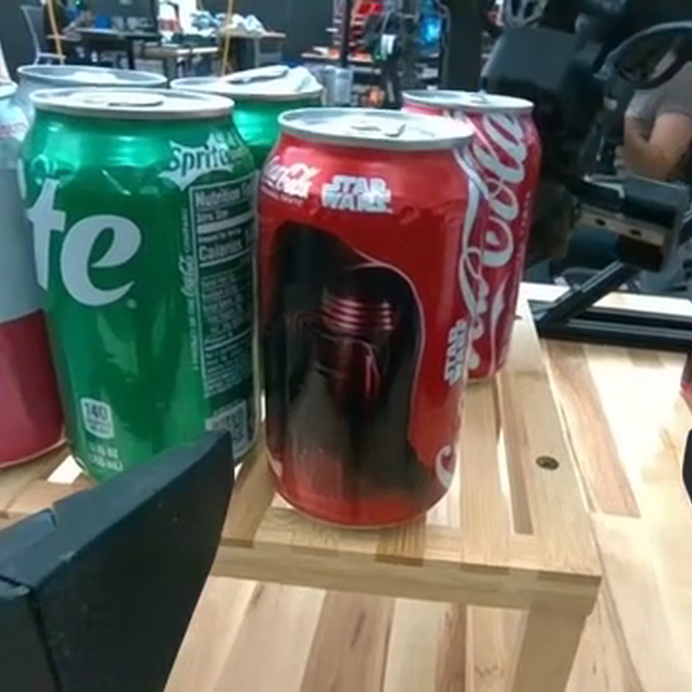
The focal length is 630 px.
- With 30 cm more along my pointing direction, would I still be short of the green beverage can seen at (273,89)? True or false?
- False
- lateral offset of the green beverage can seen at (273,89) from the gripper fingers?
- Left 5.7 cm
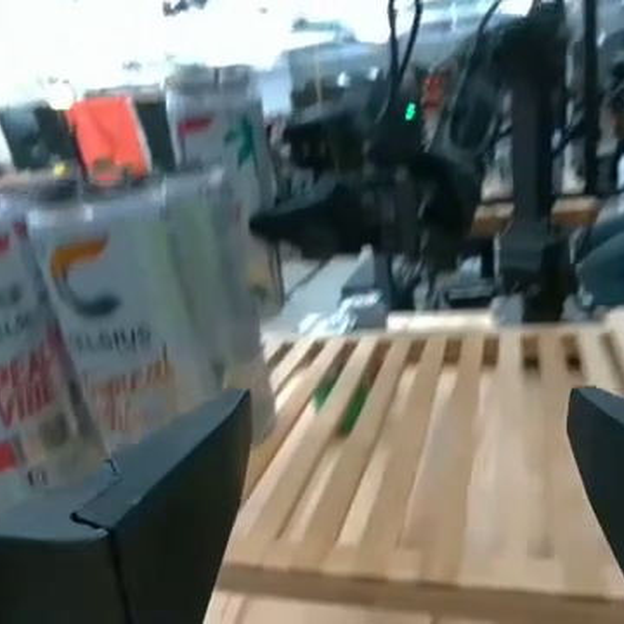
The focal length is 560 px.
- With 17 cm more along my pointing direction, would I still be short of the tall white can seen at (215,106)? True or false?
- True
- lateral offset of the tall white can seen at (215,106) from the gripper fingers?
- Left 11.4 cm
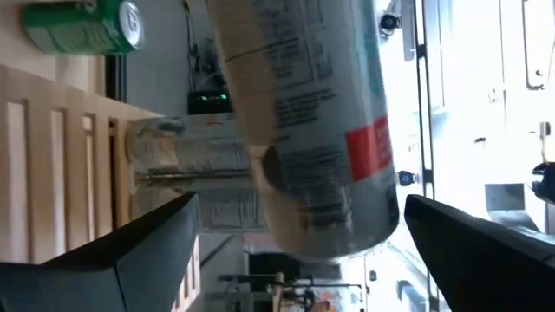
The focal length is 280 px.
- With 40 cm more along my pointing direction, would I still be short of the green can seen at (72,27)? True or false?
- False
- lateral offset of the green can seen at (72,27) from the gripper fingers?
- Left 25.9 cm
